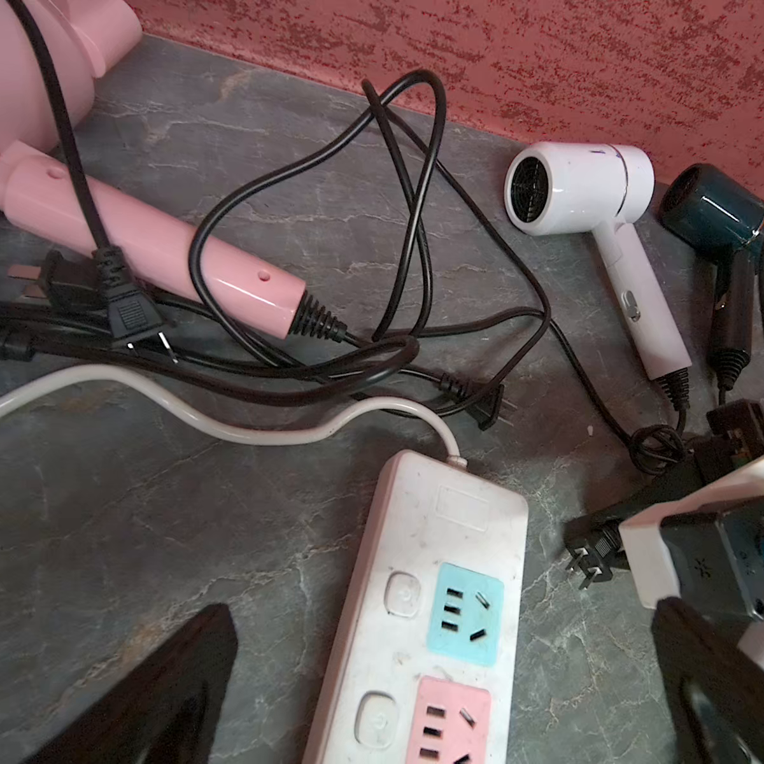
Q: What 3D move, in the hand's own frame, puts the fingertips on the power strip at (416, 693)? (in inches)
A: 0.4 inches left, then 3.8 inches down, then 1.5 inches forward
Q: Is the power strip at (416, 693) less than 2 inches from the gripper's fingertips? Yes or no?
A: no
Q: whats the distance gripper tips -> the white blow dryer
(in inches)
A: approx. 12.5 inches
